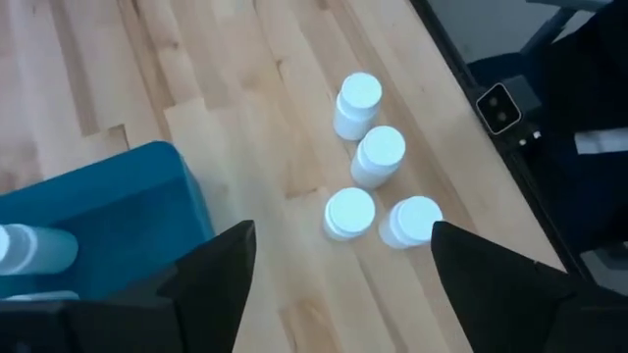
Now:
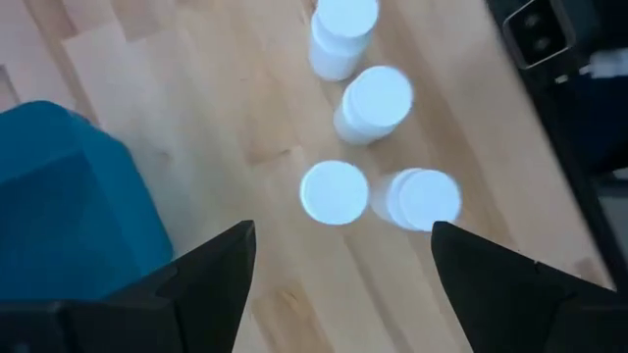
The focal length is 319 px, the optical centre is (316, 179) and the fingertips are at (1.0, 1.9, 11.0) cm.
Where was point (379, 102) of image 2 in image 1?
[382, 149]
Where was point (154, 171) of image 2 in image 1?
[215, 199]
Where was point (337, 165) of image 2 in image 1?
[353, 190]
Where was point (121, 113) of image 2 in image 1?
[197, 158]
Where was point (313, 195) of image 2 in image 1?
[335, 212]
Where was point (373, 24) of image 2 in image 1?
[379, 98]
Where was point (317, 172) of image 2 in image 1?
[338, 195]
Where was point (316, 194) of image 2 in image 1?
[337, 211]
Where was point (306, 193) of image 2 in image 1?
[330, 213]
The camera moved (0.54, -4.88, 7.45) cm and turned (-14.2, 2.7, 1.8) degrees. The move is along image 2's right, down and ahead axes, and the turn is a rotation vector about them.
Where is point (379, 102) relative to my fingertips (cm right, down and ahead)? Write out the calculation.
Match in image 1: (382, 149)
Lens distortion: small
Without the rotation = (382, 149) rotated by (14.2, -2.7, -1.8) degrees = (367, 64)
Shift in y = 64 - 102 = -38 px
Pixels from centre = 64 - 179 = -115 px
Depth = (focal length * move down - pixels from centre * move ahead) / shift = (319 * (-4.88) - (-115) * 7.45) / (-38) = (-1556.72 - (-856.75)) / (-38) = -699.97 / (-38) = 18.4 cm
Right of the camera = (x - centre x) * depth / focal length = (379 - 316) * 18.4 / 319 = 3.6 cm
Down from the camera = (y - centre y) * depth / focal length = (102 - 179) * 18.4 / 319 = -4.4 cm
Offset = (right, down, depth) - fingertips = (3.6, -4.4, 18.4) - (1.0, 1.9, 11.0) = (2.6, -6.3, 7.4) cm
Between the fingers? no
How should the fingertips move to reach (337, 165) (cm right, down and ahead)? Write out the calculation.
Match in image 1: (353, 190)
Lens distortion: small
Without the rotation = (353, 190) rotated by (14.2, -2.7, -1.8) degrees = (338, 109)
Shift in y = 109 - 165 = -56 px
Pixels from centre = 109 - 179 = -70 px
Depth = (focal length * move down - pixels from centre * move ahead) / shift = (319 * (-4.88) - (-70) * 7.45) / (-56) = (-1556.72 - (-521.5)) / (-56) = -1035.22 / (-56) = 18.5 cm
Right of the camera = (x - centre x) * depth / focal length = (337 - 316) * 18.5 / 319 = 1.2 cm
Down from the camera = (y - centre y) * depth / focal length = (165 - 179) * 18.5 / 319 = -0.8 cm
Offset = (right, down, depth) - fingertips = (1.2, -0.8, 18.5) - (1.0, 1.9, 11.0) = (0.2, -2.7, 7.5) cm
Between the fingers? no
